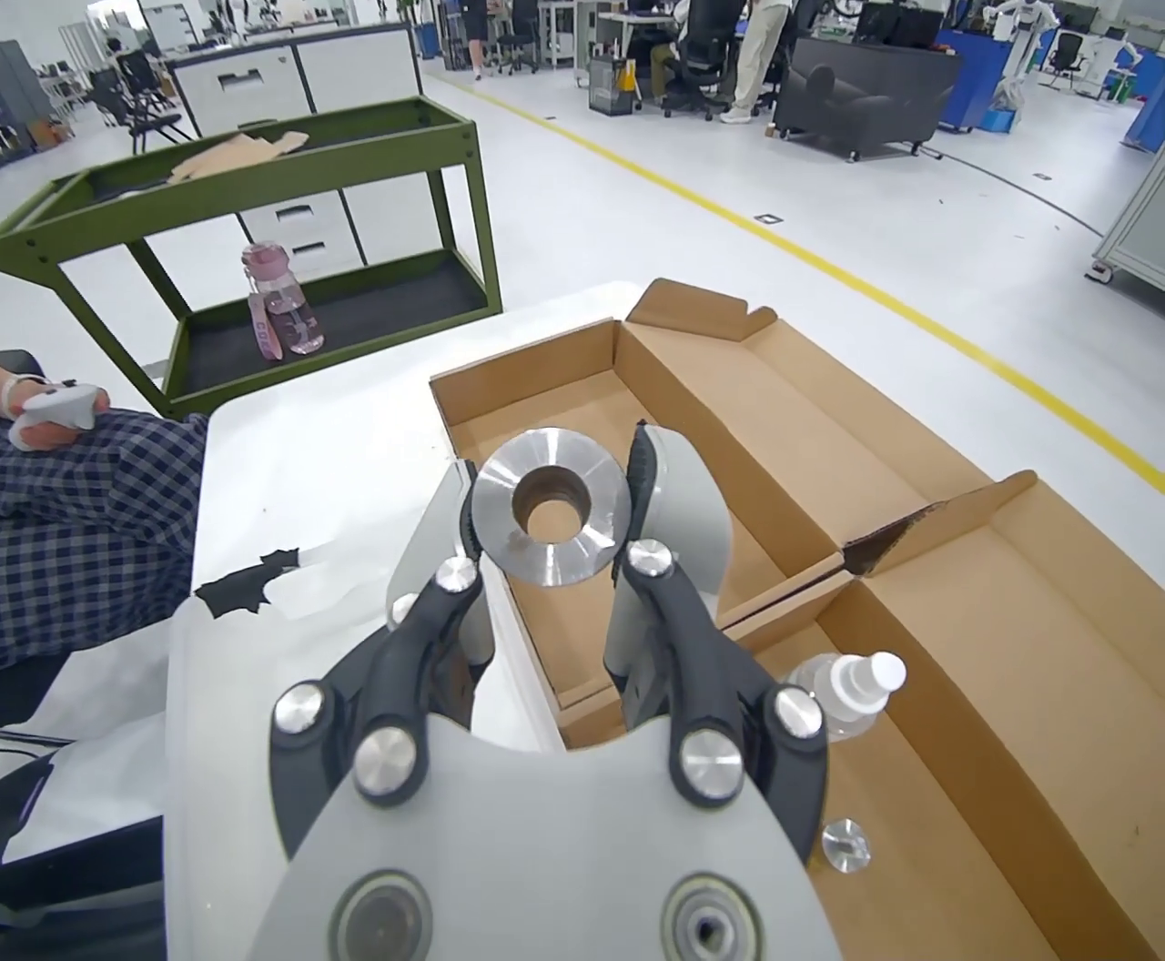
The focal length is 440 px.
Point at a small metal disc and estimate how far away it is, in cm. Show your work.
Pixel: (848, 846)
Endpoints: (836, 822), (855, 872)
Apparent size = sqrt((855 - 836)^2 + (872 - 822)^2) = 53 px
Physical size ≈ 2.4 cm
Distance = focal length * physical size / apparent size = 440 * 2.4 / 53 = 19.9 cm
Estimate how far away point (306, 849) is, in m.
0.048
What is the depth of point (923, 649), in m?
0.243
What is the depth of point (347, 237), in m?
1.809
